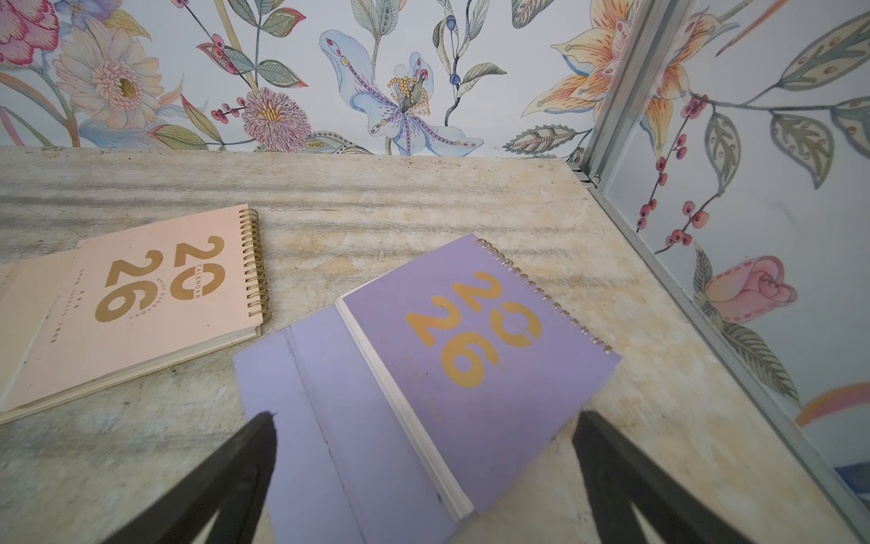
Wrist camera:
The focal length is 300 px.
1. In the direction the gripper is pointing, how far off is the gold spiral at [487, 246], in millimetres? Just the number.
195
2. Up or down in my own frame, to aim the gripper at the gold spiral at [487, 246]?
down
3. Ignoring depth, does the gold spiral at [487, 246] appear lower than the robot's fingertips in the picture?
no
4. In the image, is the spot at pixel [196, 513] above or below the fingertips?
below
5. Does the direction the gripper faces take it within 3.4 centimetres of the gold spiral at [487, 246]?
no
